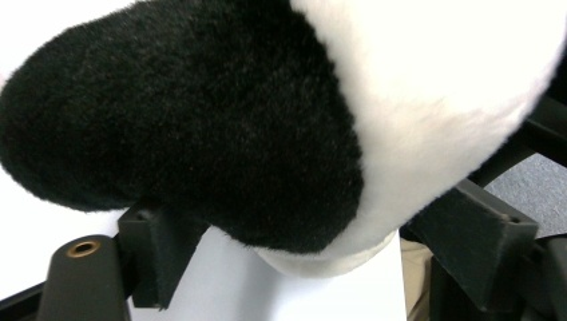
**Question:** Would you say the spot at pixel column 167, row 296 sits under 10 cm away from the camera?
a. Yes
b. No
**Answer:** a

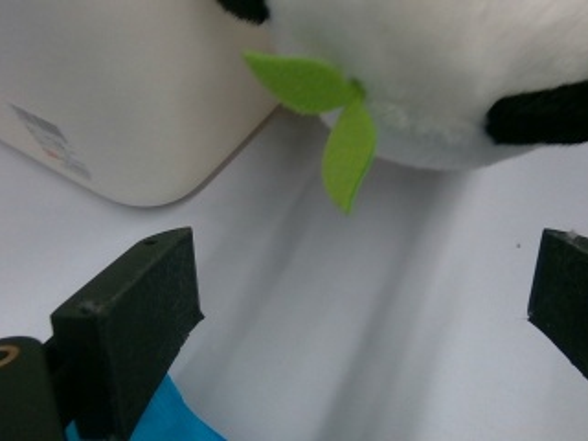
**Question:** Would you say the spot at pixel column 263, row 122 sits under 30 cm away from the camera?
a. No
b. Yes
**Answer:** b

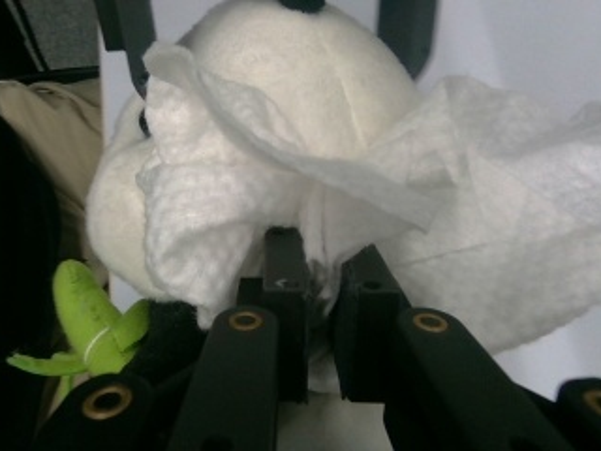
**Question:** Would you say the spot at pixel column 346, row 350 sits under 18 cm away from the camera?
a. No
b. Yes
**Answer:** b

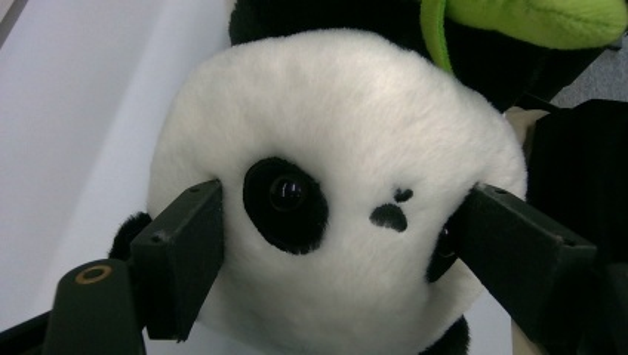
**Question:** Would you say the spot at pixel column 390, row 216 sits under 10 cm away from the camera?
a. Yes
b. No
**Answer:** a

